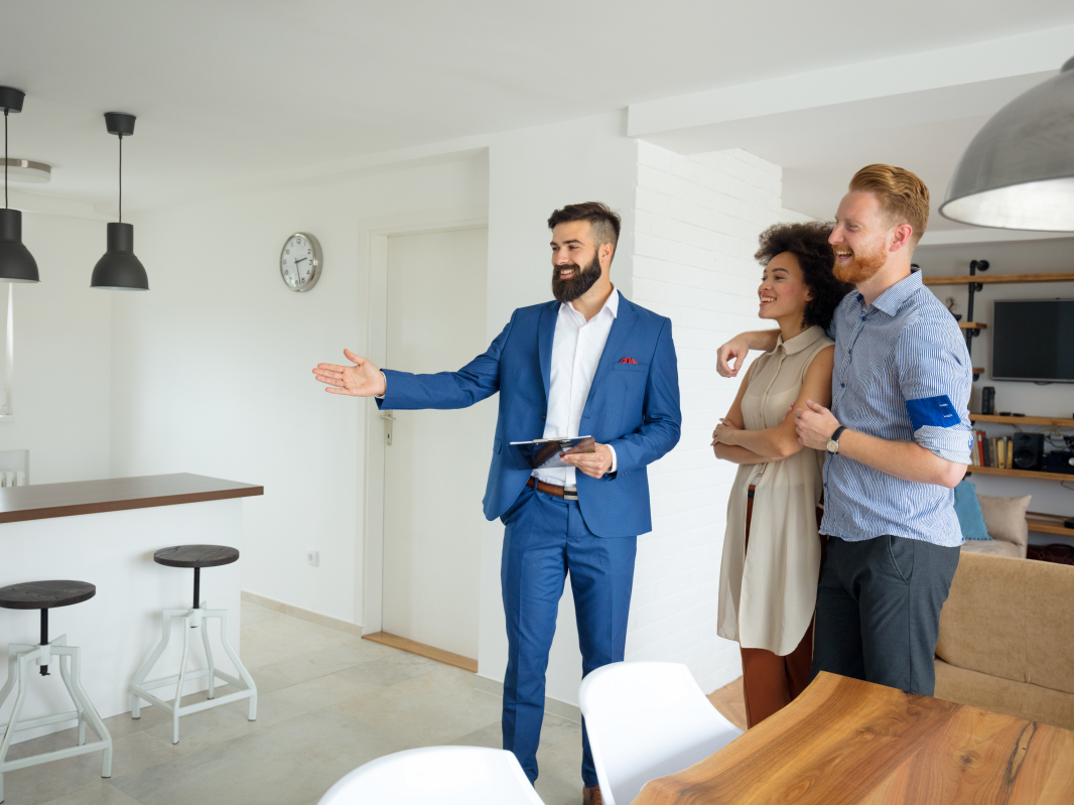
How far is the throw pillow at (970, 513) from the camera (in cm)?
512.5
